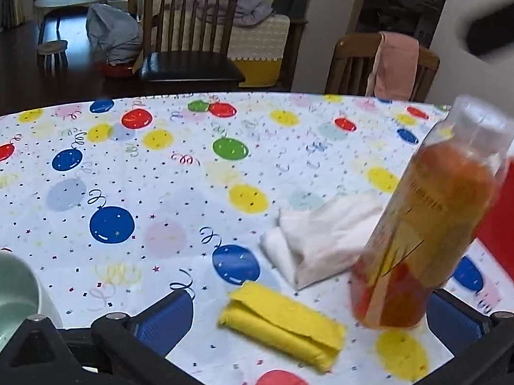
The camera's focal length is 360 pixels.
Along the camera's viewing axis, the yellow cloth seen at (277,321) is 24 cm out.
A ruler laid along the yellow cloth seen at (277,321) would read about 8 cm.
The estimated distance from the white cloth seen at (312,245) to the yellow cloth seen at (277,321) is 8 cm.
